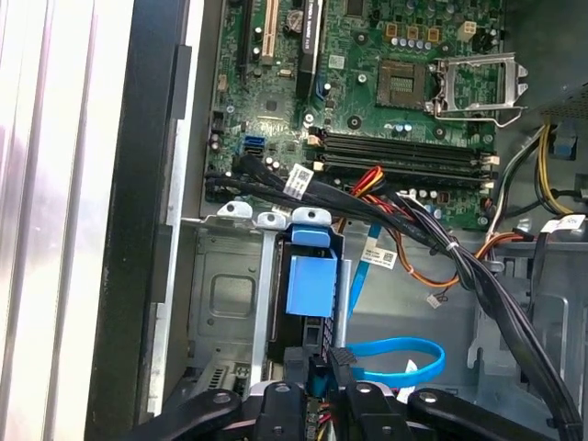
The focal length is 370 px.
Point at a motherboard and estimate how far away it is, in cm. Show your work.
Location: (329, 84)
Endpoints: (213, 96), (492, 115)
Apparent size = √((492 - 213)² + (115 - 96)²) = 280 px
Real size ≈ 23.7 cm
Depth = focal length × real size / apparent size = 370 × 23.7 / 280 = 31.3 cm
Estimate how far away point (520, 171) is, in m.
0.32
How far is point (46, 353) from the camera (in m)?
0.31
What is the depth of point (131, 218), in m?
0.14
